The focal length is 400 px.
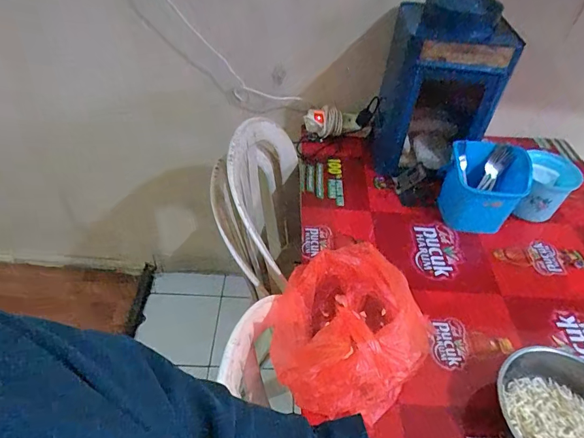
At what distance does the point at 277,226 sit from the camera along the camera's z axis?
112.8 centimetres

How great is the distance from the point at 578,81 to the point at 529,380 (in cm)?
90.7

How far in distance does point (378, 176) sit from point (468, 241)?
0.259 metres

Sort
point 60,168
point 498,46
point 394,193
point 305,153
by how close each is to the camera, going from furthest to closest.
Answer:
point 60,168
point 305,153
point 394,193
point 498,46

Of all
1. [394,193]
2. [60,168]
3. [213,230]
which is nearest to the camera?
[394,193]

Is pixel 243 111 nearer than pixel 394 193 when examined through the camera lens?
No

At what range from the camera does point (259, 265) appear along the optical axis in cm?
85.0

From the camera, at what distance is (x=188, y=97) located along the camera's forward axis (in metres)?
1.168

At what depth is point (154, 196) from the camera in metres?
1.472

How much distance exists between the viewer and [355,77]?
1.140 m

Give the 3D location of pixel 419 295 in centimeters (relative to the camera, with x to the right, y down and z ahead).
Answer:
(23.8, 14.4, 74.2)

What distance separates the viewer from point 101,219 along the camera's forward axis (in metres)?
1.572

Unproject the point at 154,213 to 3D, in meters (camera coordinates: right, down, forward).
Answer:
(-0.528, -0.021, 1.518)

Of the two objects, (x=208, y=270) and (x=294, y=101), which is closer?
(x=294, y=101)

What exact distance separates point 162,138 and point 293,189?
549mm

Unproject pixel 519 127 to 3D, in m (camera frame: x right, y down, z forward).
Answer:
(0.717, -0.287, 1.246)

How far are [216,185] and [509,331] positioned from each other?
0.618m

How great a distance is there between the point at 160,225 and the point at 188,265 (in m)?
0.235

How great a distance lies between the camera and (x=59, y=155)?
4.406 ft

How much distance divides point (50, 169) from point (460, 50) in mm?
1342

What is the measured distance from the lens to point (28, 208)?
4.746 feet

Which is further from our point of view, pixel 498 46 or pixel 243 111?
pixel 243 111

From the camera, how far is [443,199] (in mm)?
872
